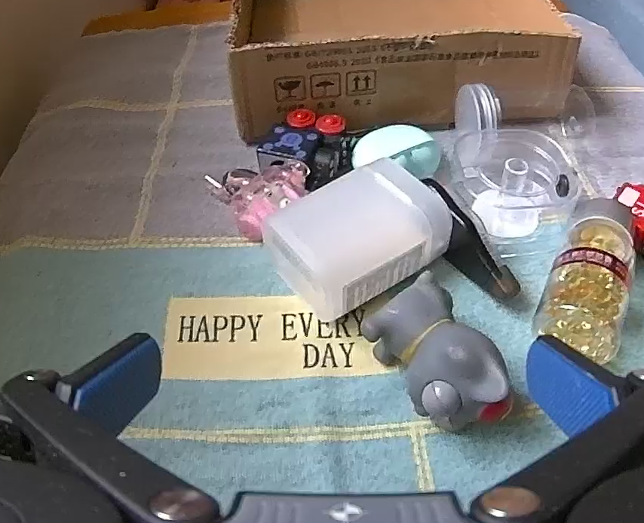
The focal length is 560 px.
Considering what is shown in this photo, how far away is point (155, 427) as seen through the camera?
10.02 inches

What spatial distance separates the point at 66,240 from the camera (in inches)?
13.16

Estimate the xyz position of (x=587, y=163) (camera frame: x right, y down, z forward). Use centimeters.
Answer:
(19.3, -6.9, 37.3)

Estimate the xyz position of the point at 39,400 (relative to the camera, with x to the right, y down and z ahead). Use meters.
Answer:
(-0.048, 0.025, 0.086)

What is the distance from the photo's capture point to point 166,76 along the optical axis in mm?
459

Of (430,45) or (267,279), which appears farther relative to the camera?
(430,45)

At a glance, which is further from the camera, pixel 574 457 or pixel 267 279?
pixel 267 279

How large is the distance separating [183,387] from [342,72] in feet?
0.731

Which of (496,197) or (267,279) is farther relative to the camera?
(496,197)

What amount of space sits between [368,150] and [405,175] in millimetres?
59

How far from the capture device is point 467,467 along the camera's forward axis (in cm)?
23.6

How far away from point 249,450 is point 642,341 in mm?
214

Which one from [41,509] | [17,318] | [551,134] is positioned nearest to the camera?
[41,509]

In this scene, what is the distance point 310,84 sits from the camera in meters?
0.362

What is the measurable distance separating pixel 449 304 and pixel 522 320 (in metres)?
0.064

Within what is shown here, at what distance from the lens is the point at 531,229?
332 mm

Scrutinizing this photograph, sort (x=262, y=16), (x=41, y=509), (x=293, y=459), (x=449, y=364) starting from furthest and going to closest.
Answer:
1. (x=262, y=16)
2. (x=293, y=459)
3. (x=449, y=364)
4. (x=41, y=509)

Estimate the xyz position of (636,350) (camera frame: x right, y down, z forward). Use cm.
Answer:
(16.9, 5.2, 26.9)

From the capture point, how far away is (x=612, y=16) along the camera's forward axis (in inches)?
35.40

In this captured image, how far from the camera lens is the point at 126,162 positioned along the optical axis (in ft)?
1.256

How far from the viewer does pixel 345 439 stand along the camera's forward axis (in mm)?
249

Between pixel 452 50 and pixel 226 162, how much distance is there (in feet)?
0.567

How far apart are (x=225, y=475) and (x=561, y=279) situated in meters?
0.186
